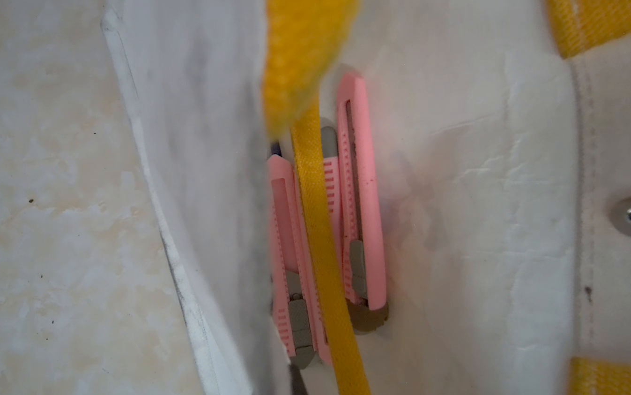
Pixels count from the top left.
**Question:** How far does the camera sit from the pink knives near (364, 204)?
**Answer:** 0.183 m

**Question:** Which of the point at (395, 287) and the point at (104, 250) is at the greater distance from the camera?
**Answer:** The point at (104, 250)

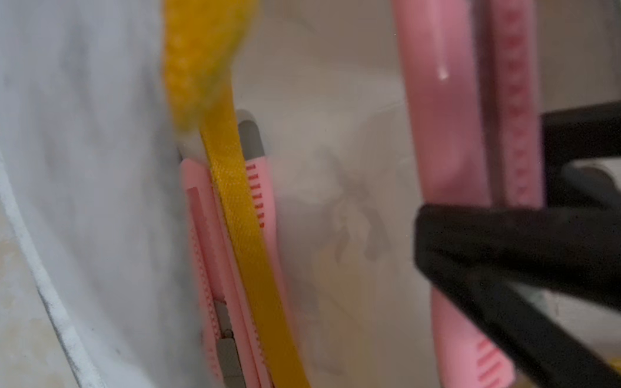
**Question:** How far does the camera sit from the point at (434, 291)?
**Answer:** 0.086 m

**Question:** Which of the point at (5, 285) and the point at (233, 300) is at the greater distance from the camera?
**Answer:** The point at (5, 285)

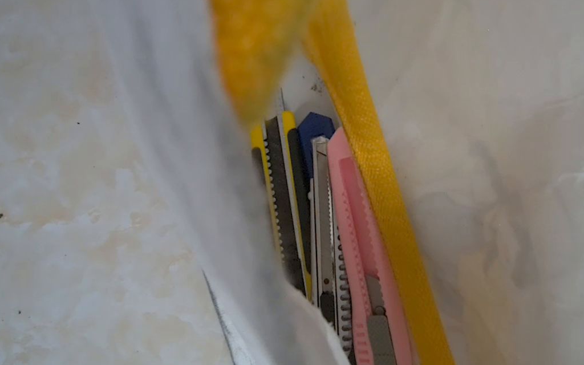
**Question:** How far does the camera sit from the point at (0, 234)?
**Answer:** 0.286 m

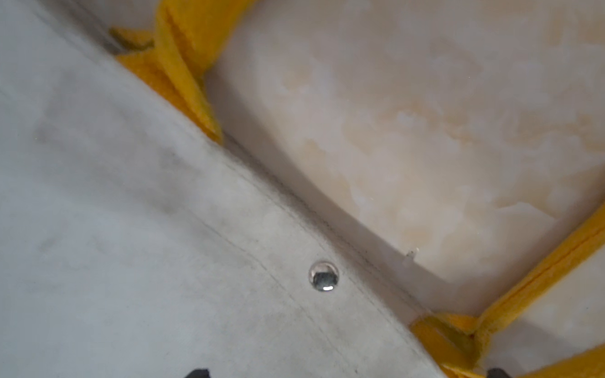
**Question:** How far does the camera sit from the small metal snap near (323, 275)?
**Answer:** 0.122 m

